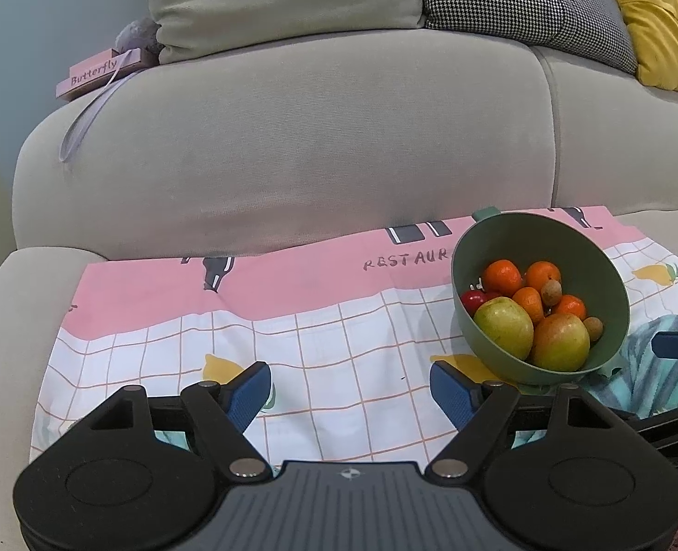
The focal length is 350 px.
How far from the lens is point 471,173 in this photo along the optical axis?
1.525ft

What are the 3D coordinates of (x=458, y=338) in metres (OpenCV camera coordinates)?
(0.123, 0.065, 0.336)

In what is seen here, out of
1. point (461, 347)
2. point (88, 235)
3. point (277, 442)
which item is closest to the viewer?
point (277, 442)

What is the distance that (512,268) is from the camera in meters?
0.343

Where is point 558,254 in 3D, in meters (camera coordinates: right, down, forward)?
(0.255, -0.027, 0.344)

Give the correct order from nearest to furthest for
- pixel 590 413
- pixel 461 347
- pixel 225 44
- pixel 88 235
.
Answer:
pixel 590 413
pixel 461 347
pixel 225 44
pixel 88 235

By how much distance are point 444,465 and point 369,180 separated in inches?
17.08

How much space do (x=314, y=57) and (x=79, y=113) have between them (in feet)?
1.233

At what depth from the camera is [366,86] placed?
16.25 inches

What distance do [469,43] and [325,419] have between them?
1.781 ft

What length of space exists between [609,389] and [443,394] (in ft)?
0.729

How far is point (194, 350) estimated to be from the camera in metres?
0.330

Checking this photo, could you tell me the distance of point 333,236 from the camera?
48.8 centimetres

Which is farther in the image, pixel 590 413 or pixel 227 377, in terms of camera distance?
pixel 227 377

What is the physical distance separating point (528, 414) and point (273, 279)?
37.0 centimetres

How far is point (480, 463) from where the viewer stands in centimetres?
5.8

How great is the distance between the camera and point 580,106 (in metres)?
0.433

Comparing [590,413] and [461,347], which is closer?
[590,413]

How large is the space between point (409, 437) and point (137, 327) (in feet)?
1.061

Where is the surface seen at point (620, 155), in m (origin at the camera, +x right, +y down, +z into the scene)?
(0.531, -0.235, 0.463)

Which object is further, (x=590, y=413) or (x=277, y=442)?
(x=277, y=442)

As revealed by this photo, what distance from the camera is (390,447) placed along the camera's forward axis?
27.3 centimetres

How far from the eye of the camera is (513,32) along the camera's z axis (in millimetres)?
418
